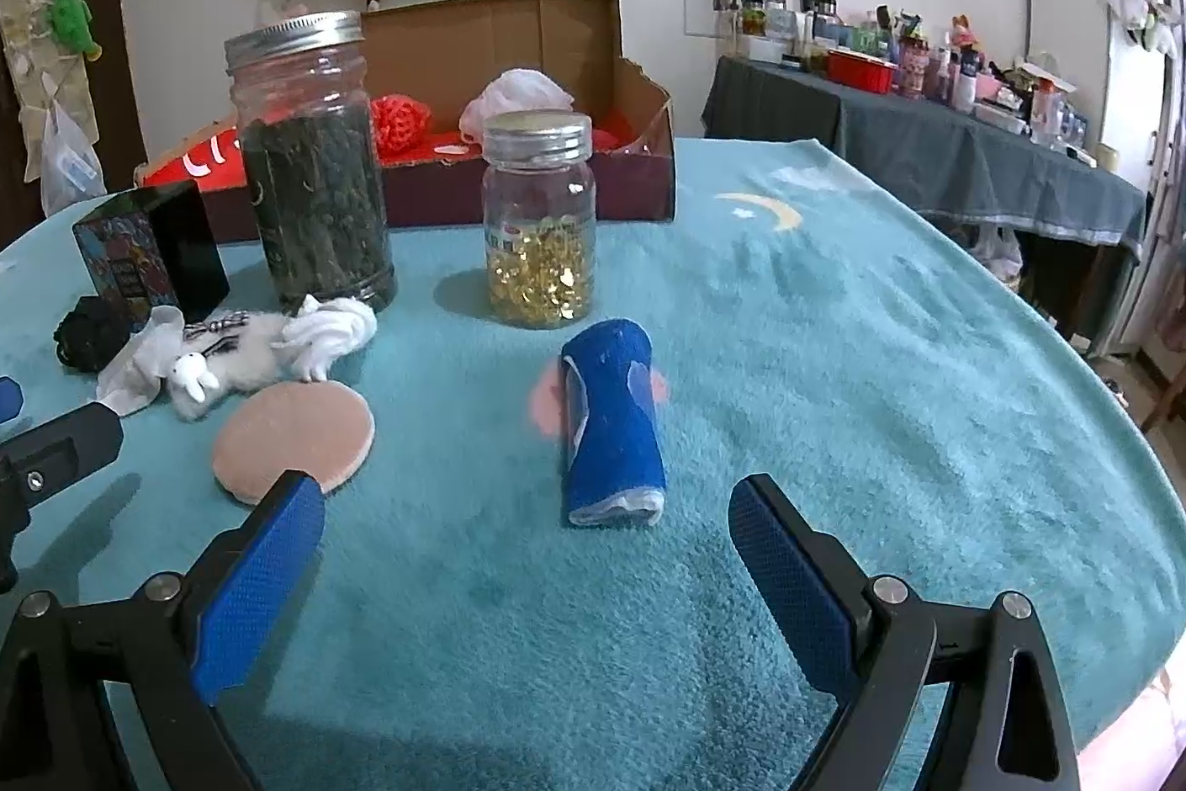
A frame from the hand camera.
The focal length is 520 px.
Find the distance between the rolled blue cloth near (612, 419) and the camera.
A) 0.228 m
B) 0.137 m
B) 0.137 m
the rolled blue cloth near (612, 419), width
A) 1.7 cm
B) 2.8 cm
B) 2.8 cm
